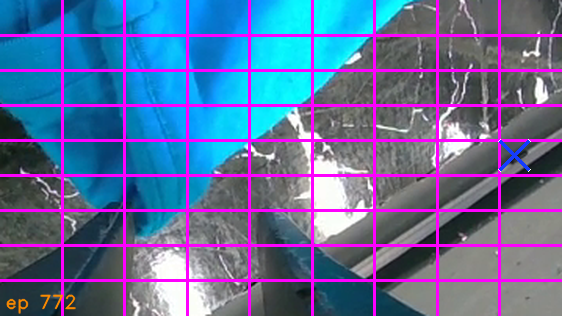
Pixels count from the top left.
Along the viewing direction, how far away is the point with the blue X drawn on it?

Looks like 26.9 centimeters.

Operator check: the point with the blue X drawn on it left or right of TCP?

The point with the blue X drawn on it? right.

